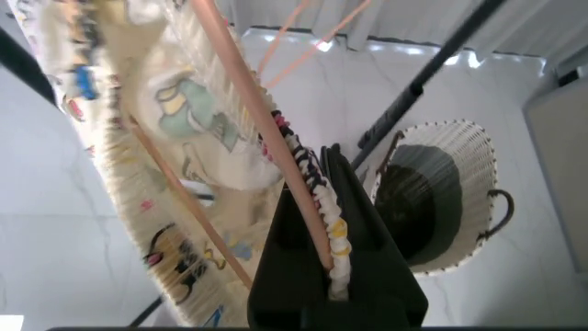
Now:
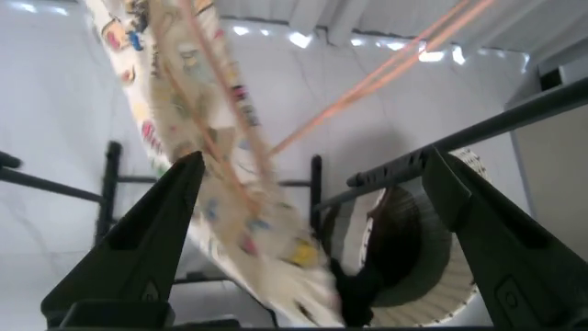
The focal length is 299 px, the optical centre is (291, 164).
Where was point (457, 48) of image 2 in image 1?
[471, 53]
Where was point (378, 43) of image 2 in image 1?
[394, 49]
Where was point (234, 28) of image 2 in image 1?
[265, 36]
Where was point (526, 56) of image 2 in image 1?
[543, 61]
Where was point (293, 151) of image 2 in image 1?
[314, 140]
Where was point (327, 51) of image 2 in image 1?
[347, 55]
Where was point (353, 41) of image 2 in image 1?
[370, 47]
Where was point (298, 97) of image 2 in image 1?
[319, 94]
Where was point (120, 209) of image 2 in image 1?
hidden
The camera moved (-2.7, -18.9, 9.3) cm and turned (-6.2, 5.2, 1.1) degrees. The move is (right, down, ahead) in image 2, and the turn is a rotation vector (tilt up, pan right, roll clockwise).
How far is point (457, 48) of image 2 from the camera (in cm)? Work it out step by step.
Same point in image 1: (471, 53)
Lens distortion: small
With the camera's turn undone = (471, 53) rotated by (6.2, -5.2, -1.1) degrees = (441, 18)
Parallax in y = 18 - 48 = -30 px
Pixels from centre = 18 - 164 = -146 px
Depth = (focal length × move down - pixels from centre × move ahead) / parallax = (299 × (-18.9) - (-146) × 9.3) / (-30) = (-5651.1 - (-1357.8)) / (-30) = -4293.3 / (-30) = 143.1 cm
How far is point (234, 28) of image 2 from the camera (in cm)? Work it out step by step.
Same point in image 1: (265, 36)
Lens distortion: small
With the camera's turn undone = (265, 36) rotated by (6.2, -5.2, -1.1) degrees = (232, -5)
Parallax in y = -5 - 28 = -33 px
Pixels from centre = -5 - 164 = -169 px
Depth = (focal length × move down - pixels from centre × move ahead) / parallax = (299 × (-18.9) - (-169) × 9.3) / (-33) = (-5651.1 - (-1571.7)) / (-33) = -4079.4 / (-33) = 123.6 cm
